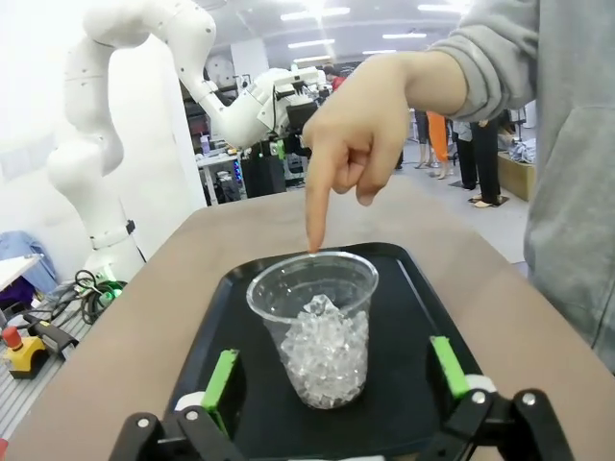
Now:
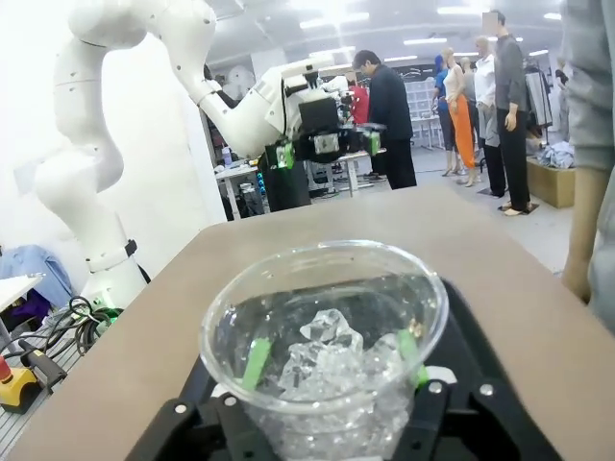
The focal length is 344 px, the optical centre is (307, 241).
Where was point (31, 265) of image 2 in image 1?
[16, 250]
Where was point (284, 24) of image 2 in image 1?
[265, 16]
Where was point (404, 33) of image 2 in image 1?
[383, 27]
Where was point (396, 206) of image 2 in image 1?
hidden
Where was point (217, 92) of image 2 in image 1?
[214, 92]
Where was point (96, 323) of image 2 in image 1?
[99, 294]
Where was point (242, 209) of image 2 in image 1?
[219, 197]
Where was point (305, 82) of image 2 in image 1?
[292, 89]
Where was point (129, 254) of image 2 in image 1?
[129, 233]
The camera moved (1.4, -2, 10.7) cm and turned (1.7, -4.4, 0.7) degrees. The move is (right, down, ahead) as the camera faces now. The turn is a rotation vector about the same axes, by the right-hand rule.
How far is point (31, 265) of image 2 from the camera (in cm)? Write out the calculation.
Same point in image 1: (16, 250)
Lens distortion: too large to triangulate
Estimated depth ≈ 171.9 cm
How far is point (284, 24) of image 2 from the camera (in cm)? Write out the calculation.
Same point in image 1: (265, 16)
Lens distortion: too large to triangulate
Estimated depth ≈ 413.2 cm
